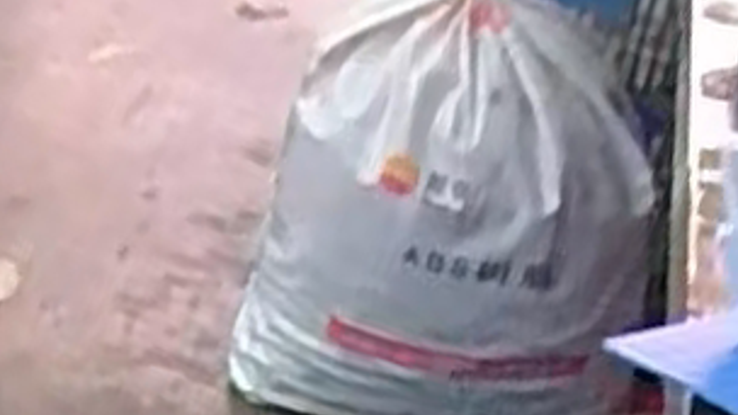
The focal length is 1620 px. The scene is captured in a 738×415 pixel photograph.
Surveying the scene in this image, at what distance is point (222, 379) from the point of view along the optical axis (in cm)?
182.2

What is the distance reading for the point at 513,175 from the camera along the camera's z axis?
59.58 inches

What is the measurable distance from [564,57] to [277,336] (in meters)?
0.43

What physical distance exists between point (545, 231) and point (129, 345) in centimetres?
58.1

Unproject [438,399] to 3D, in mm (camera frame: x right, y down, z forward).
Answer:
(71, 198, 1685)

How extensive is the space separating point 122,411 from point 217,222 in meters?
0.49

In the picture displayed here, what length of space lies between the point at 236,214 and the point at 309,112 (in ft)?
1.85

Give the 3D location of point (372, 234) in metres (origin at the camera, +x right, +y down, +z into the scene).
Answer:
(0.003, 0.026, 1.592)

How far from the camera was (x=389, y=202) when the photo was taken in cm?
156.5

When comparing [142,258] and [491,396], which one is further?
[142,258]

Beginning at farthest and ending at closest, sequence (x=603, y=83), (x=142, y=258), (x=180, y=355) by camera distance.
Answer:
(x=142, y=258) → (x=180, y=355) → (x=603, y=83)

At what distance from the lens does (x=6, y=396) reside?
1722 millimetres

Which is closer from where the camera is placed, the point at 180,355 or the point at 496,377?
the point at 496,377

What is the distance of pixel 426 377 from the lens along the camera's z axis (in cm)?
166.9

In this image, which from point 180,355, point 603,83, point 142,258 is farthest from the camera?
point 142,258

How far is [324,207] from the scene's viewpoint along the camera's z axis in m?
1.63

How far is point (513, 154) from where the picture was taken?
1.50 metres

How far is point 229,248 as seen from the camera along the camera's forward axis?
6.925ft

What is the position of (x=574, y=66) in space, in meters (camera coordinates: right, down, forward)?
(0.198, -0.136, 1.592)

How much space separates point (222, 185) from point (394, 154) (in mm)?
885

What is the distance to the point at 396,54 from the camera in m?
1.57

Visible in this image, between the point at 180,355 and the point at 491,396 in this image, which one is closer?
the point at 491,396

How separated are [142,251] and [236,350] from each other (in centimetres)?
36.0
